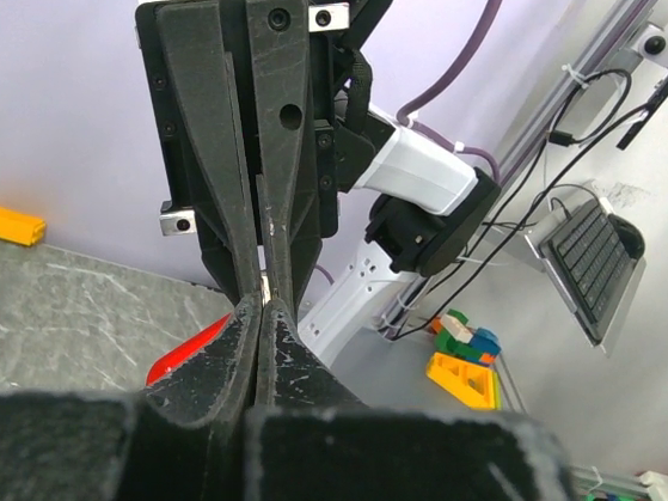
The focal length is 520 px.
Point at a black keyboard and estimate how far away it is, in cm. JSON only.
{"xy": [584, 245], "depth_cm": 75.3}
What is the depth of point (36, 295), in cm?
75.9
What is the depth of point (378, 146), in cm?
35.5
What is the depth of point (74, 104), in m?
0.739
